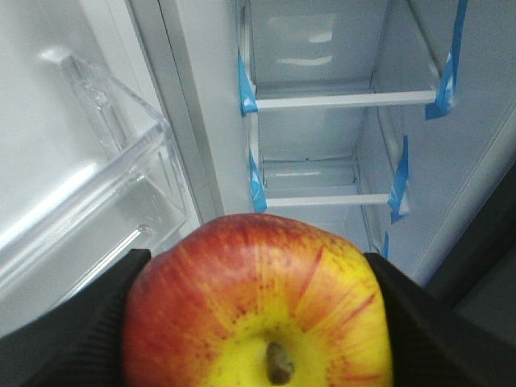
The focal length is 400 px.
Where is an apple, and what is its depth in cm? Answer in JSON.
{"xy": [260, 300], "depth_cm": 8.5}
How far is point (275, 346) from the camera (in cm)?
8.9
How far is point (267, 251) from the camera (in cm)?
9.0
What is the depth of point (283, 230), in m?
0.10
